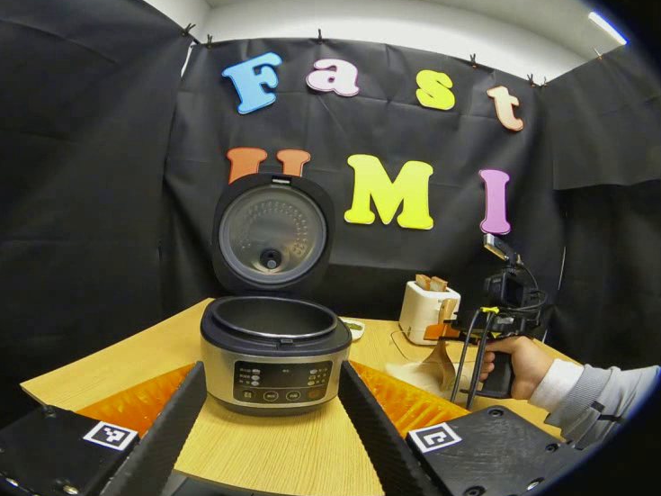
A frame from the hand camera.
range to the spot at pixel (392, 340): 771 mm
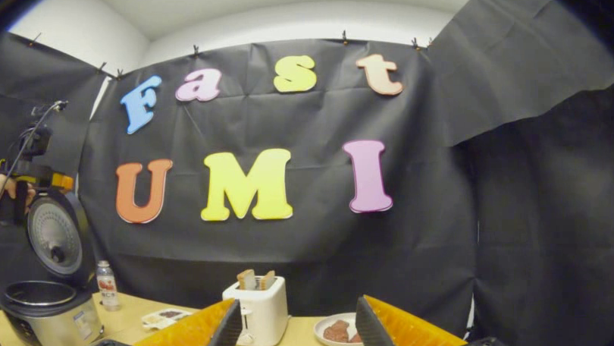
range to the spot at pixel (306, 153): 995 mm
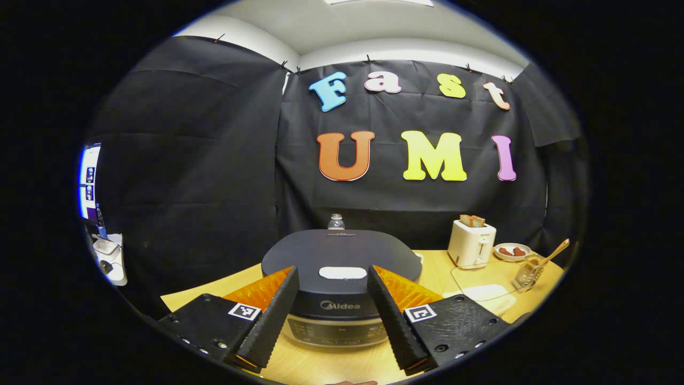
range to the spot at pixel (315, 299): 136 mm
